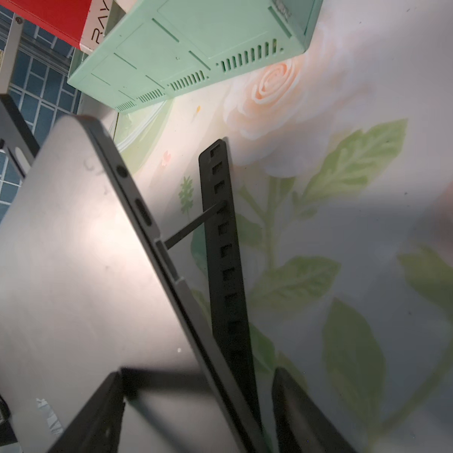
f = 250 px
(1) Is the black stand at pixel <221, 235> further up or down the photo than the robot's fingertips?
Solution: up
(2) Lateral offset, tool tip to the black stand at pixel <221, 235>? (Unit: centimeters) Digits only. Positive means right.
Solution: 2.3
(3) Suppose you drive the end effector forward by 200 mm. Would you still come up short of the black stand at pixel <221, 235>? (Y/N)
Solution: N
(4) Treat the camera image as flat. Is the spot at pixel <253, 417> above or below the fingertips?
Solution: below
